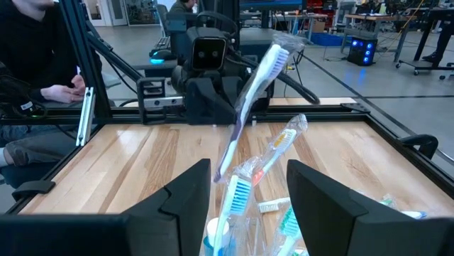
**Question:** Does reaching the toothbrush at pixel column 273, row 62 mean moving the hand left or right?
**Answer:** right

**Question:** Up or down in the image to point at the toothbrush at pixel column 273, row 62?
**Answer:** up

**Question:** Along the line the hand is pointing, how far ahead of the fingertips does the toothbrush at pixel column 273, row 62 lie?
**Answer:** 9 cm

